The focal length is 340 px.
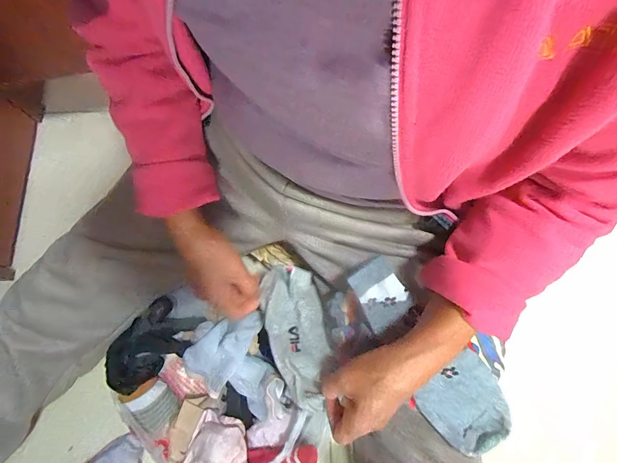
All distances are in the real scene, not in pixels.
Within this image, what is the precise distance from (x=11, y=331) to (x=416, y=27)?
0.53 metres

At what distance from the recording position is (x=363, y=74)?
18.6cm

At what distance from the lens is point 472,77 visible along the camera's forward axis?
0.533 feet

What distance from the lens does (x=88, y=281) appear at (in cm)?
43.4

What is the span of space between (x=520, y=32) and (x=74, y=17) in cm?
34.9

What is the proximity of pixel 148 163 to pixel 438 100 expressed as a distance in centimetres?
28.5

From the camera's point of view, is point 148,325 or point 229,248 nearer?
point 229,248

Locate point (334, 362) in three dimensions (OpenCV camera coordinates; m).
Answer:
(0.030, 0.153, 0.402)

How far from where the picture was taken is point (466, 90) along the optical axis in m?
0.17

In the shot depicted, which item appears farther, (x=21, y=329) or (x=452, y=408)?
(x=21, y=329)

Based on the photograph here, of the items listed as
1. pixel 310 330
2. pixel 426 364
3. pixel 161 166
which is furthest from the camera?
pixel 310 330

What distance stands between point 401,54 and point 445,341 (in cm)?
23.8

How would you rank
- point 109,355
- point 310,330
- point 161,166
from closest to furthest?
1. point 161,166
2. point 310,330
3. point 109,355

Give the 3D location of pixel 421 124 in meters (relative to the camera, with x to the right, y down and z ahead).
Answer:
(0.065, -0.062, 0.198)

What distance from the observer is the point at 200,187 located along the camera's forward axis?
379mm

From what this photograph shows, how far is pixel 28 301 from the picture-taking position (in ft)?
1.36

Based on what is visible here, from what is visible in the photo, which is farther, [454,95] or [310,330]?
[310,330]

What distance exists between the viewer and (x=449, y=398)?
35.8cm

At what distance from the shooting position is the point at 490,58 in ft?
0.50

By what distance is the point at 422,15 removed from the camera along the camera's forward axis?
0.16m

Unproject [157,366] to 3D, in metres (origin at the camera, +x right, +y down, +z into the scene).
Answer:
(-0.216, 0.194, 0.493)

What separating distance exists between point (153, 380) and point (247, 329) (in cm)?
16.6

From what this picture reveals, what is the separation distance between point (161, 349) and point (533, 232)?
0.48 m
